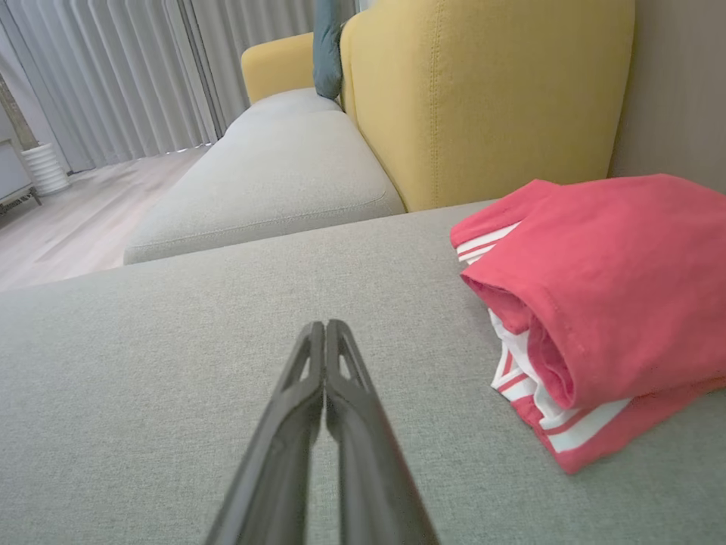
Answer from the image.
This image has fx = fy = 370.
Q: Find the real distance, not the image one, between pixel x=396, y=327 and pixel x=156, y=45.
A: 154.8 inches
Q: Pixel x=125, y=502 vs pixel x=156, y=45: is the first one farther from the camera? Answer yes or no.
A: no
Q: Is pixel x=102, y=163 nearer to the point the photo was taken from than pixel x=33, y=456? Answer yes or no.
A: no
Q: How far is pixel x=125, y=502 located from pixel x=33, y=456?
A: 3.8 inches
Q: In this picture, how far from the camera is pixel x=396, y=327?
A: 11.6 inches
Q: camera to pixel x=432, y=263 distance pls
A: 14.6 inches
Q: Could you estimate how far pixel x=44, y=107 is from the camera?
A: 126.8 inches
